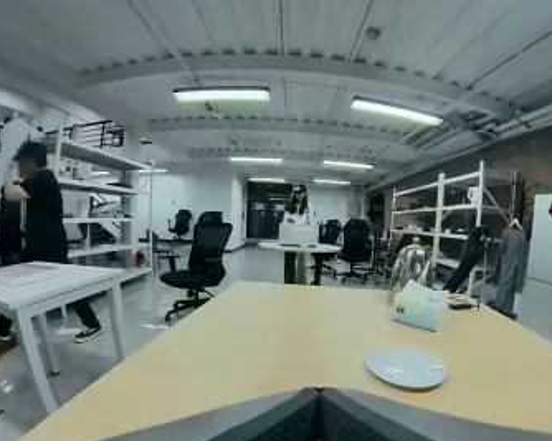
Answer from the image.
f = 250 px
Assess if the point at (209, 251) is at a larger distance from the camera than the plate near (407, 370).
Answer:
Yep.
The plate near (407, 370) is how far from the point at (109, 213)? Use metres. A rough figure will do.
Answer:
The distance is about 4.05 m.
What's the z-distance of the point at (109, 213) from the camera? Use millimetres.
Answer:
Approximately 3398 mm.
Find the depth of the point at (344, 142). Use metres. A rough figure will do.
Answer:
Maybe 5.13 m.
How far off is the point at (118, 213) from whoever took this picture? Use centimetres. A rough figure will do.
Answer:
Its depth is about 356 cm.
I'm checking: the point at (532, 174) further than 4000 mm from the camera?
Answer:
Nope.
